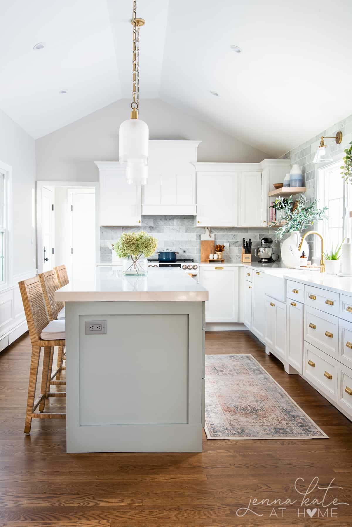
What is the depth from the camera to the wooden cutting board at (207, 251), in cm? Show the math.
Edge pixels: (207, 240), (207, 262)
Actual size across the view ≈ 34.1 cm
Size in pixels = 262 − 240 = 22 px
Focal length ≈ 380 px
Depth = focal length × actual size ÷ size in pixels = 380 × 34.1 ÷ 22 = 589.0 cm
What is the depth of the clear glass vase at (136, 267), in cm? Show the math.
Edge pixels: (122, 266), (147, 266)
Actual size across the view ≈ 20.9 cm
Size in pixels = 147 − 122 = 25 px
Depth = focal length × actual size ÷ size in pixels = 380 × 20.9 ÷ 25 = 317.7 cm
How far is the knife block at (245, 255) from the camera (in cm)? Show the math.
Edge pixels: (242, 246), (242, 262)
Actual size across the view ≈ 23.2 cm
Size in pixels = 262 − 246 = 16 px
Depth = focal length × actual size ÷ size in pixels = 380 × 23.2 ÷ 16 = 551.0 cm
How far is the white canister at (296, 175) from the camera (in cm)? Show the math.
Edge pixels: (296, 164), (295, 187)
Actual size across the view ≈ 28.6 cm
Size in pixels = √((296 − 295)² + (187 − 164)²) = 23 px
Depth = focal length × actual size ÷ size in pixels = 380 × 28.6 ÷ 23 = 472.5 cm
